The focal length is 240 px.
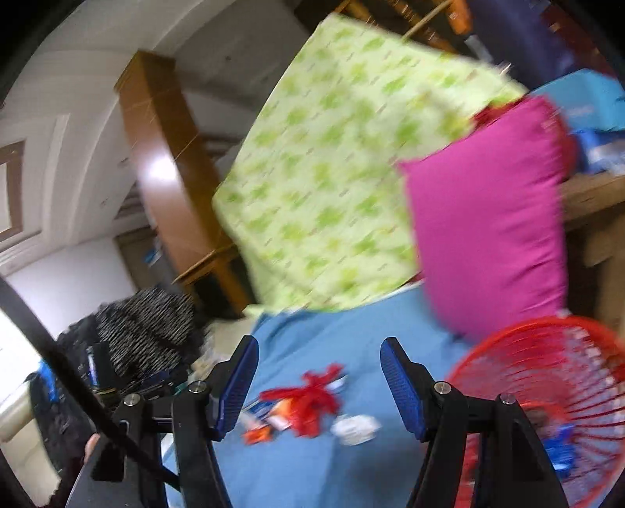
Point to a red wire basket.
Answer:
(539,322)

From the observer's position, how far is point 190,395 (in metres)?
0.074

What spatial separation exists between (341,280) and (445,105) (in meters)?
0.756

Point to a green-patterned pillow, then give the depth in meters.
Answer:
(336, 176), 1.023 meters

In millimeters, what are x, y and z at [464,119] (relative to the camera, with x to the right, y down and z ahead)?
(320, -339, 364)

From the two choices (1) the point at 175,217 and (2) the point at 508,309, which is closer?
(2) the point at 508,309

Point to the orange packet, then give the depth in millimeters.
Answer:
[258, 434], 415 millimeters

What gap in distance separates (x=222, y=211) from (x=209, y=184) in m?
0.234

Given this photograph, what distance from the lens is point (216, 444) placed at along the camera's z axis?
0.442 metres

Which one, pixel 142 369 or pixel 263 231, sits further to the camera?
pixel 263 231

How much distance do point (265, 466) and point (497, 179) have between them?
0.579m

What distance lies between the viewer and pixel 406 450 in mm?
264

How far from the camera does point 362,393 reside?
428 mm

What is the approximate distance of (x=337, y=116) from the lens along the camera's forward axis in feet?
3.053

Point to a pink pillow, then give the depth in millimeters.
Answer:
[488, 219], 239 millimeters

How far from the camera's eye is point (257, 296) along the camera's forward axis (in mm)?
1353

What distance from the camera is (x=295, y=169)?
3.557ft

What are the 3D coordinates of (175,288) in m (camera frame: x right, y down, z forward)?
(-0.908, 0.080, 1.358)

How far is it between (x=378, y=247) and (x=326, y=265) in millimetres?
241

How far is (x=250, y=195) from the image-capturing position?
1.204m

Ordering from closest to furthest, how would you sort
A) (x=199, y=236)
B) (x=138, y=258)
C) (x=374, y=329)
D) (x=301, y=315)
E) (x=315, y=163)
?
(x=374, y=329) < (x=301, y=315) < (x=315, y=163) < (x=199, y=236) < (x=138, y=258)
